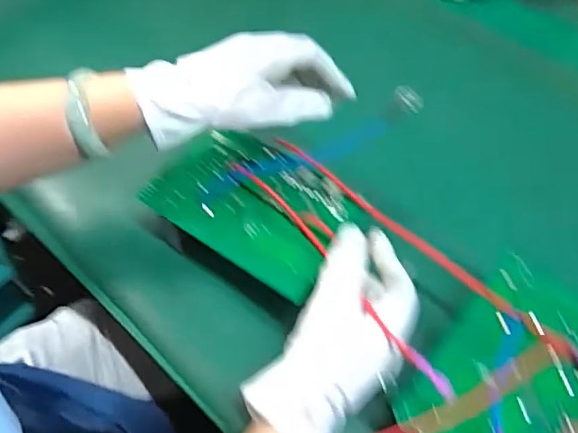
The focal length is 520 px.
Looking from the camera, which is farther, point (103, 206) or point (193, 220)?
point (103, 206)

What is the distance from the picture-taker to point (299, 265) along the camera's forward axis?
39.1 cm

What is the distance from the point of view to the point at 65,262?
46.0 centimetres

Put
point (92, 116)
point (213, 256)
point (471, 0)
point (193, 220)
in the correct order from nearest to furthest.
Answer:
point (92, 116), point (193, 220), point (213, 256), point (471, 0)

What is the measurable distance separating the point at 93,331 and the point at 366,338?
11.50 inches

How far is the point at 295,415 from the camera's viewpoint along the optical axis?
12.99 inches

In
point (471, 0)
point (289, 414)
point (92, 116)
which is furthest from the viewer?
point (471, 0)

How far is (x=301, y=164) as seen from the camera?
1.424 ft

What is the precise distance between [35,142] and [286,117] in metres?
0.191

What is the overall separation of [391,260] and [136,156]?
0.810ft

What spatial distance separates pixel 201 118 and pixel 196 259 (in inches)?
5.51

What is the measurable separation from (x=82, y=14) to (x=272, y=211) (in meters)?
0.457

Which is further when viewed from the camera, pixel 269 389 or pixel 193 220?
pixel 193 220

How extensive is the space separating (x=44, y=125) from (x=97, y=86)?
0.051 meters

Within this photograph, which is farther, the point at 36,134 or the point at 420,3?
the point at 420,3

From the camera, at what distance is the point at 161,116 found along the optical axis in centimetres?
36.3

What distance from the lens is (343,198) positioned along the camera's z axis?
42.0 centimetres

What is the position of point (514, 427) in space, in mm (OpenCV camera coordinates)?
(141, 132, 334)

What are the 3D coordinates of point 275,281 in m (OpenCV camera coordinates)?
(-0.011, 0.049, 0.388)

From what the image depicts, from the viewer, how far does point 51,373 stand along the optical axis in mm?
473

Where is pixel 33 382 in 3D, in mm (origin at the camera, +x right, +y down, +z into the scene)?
(-235, 153, 465)

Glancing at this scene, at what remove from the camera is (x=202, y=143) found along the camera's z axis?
45.4 centimetres

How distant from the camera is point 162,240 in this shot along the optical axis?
0.462 meters
